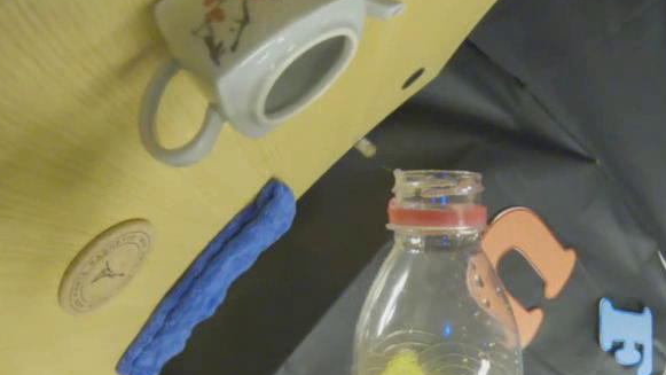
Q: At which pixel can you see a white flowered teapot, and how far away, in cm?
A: (257,44), 8.8 cm
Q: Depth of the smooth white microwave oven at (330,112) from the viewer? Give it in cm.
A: This photo doesn't show any smooth white microwave oven.
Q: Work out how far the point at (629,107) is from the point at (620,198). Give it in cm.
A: 44.6 cm
